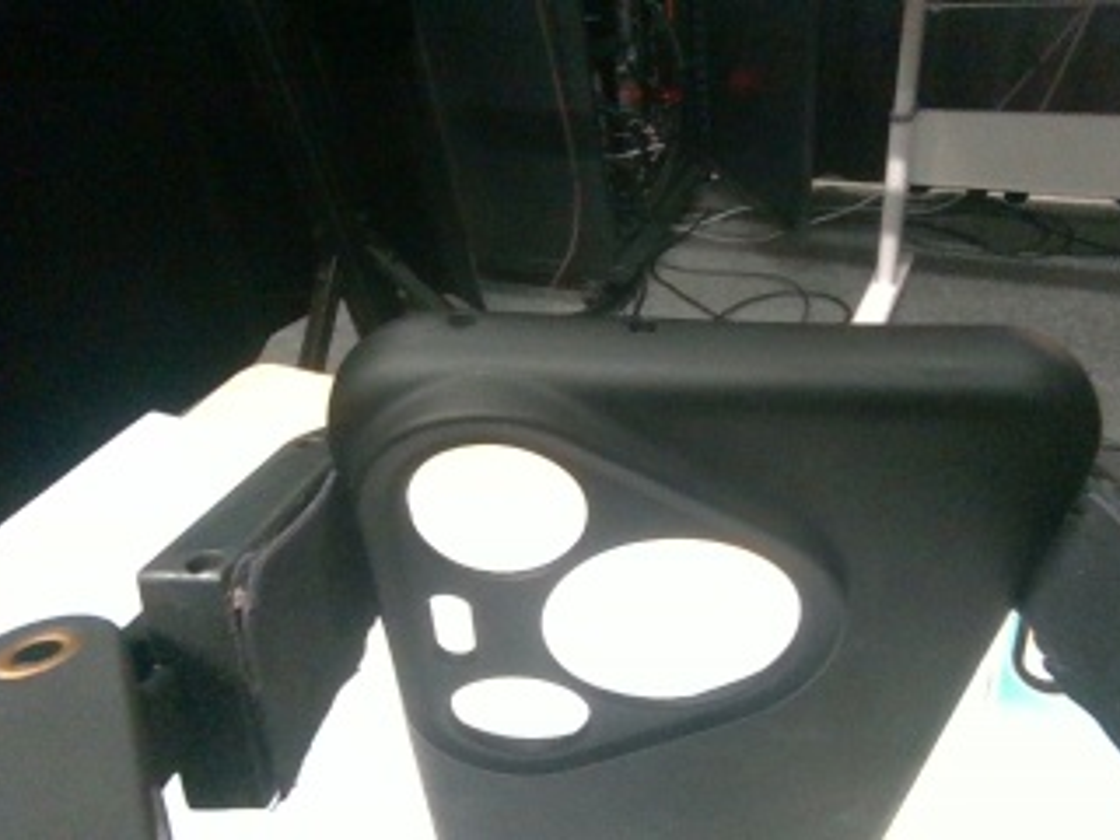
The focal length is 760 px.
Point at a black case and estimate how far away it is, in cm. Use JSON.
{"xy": [876, 453], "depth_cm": 7.4}
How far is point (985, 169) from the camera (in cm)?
144.2
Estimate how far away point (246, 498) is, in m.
0.077
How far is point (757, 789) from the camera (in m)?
0.101
